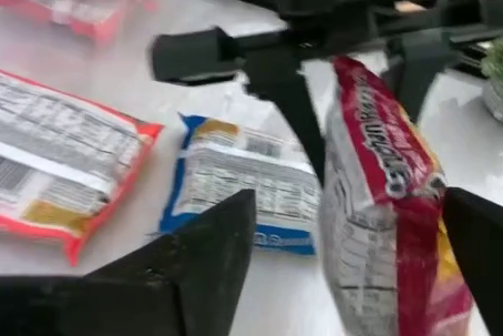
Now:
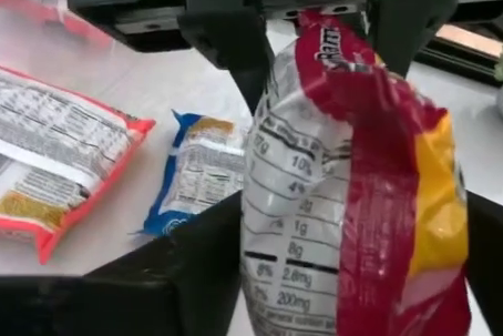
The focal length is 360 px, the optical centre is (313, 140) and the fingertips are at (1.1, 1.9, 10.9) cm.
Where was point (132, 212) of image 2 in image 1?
[147, 213]
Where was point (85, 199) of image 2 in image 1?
[106, 204]
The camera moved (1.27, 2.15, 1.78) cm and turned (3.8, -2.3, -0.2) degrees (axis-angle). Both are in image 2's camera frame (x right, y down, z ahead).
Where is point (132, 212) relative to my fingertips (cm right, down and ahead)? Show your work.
Match in image 1: (147, 213)
Lens distortion: small
Without the rotation = (147, 213) rotated by (-3.8, 2.3, 0.2) degrees = (161, 236)
Parallax in x = 161 - 132 = 29 px
Pixels from centre = 161 - 313 = -152 px
Depth = (focal length * move right - pixels from centre * move ahead) / parallax = (360 * 1.27 - (-152) * 1.78) / 29 = (457.2 - (-270.56)) / 29 = 727.76 / 29 = 25.1 cm
Right of the camera ~ -12.8 cm
Down from the camera ~ 5.0 cm
Offset = (right, down, depth) - fingertips = (-12.8, 5.0, 25.1) - (1.1, 1.9, 10.9) = (-13.9, 3.1, 14.2) cm
If I closed now, would that point be between the fingertips? no
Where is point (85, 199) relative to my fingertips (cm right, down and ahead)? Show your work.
Match in image 1: (106, 204)
Lens distortion: small
Without the rotation = (106, 204) rotated by (-3.8, 2.3, 0.2) degrees = (122, 227)
Parallax in x = 122 - 85 = 37 px
Pixels from centre = 122 - 313 = -191 px
Depth = (focal length * move right - pixels from centre * move ahead) / parallax = (360 * 1.27 - (-191) * 1.78) / 37 = (457.2 - (-339.98)) / 37 = 797.18 / 37 = 21.5 cm
Right of the camera ~ -13.8 cm
Down from the camera ~ 3.5 cm
Offset = (right, down, depth) - fingertips = (-13.8, 3.5, 21.5) - (1.1, 1.9, 10.9) = (-14.9, 1.6, 10.6) cm
If I closed now, would that point be between the fingertips? no
